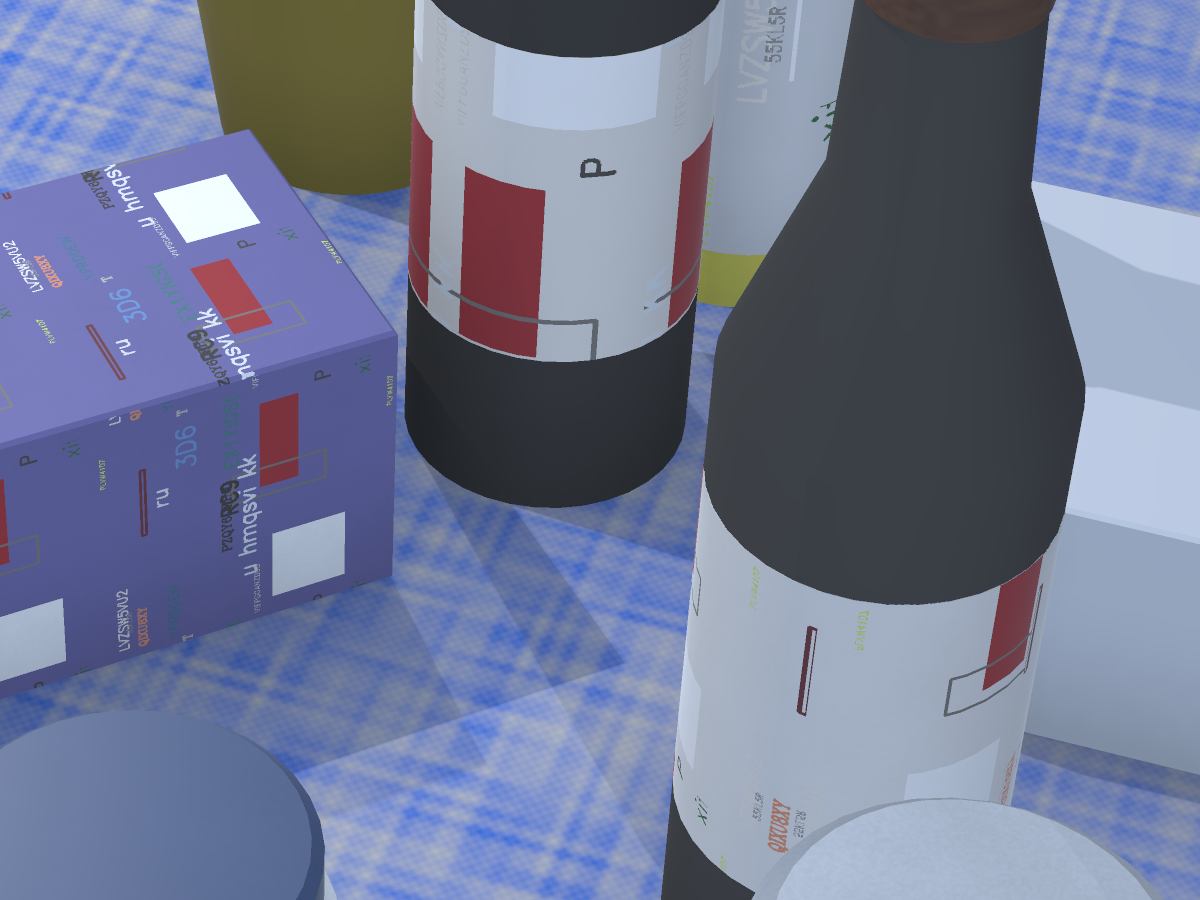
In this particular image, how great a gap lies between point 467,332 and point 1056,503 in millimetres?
184

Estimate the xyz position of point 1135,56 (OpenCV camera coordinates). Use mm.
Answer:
(130, -95, 913)

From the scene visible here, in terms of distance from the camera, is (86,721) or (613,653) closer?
(86,721)

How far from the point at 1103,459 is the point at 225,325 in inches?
6.63

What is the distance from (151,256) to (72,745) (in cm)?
16.5

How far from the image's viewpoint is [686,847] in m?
0.666

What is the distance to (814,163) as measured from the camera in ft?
2.664

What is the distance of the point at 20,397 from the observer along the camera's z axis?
0.701 m

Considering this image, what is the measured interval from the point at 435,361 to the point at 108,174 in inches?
3.01

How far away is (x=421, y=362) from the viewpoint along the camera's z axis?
0.777m

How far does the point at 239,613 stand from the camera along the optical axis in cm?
74.9

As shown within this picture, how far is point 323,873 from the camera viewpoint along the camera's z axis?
1.897ft

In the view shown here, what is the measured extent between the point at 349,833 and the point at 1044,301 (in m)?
0.196

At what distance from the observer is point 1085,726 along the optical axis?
0.735m

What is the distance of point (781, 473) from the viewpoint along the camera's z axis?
1.943 feet

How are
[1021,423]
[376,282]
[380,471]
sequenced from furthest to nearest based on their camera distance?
[376,282] → [380,471] → [1021,423]

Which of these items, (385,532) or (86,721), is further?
(385,532)

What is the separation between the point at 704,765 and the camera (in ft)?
2.126

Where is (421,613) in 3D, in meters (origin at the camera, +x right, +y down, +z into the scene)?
(-0.036, 0.033, 0.757)

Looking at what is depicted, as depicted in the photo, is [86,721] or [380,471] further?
[380,471]

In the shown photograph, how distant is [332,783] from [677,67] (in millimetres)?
152

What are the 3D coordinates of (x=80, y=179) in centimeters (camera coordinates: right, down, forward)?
(-10.3, -5.4, 75.0)

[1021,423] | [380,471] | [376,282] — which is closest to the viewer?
[1021,423]
